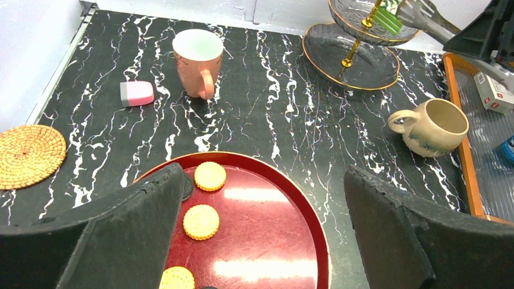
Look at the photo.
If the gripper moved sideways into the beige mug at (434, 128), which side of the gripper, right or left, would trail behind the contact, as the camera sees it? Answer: Left
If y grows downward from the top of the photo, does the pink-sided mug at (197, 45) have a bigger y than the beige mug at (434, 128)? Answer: No
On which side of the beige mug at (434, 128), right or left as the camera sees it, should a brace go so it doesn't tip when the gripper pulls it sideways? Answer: Left
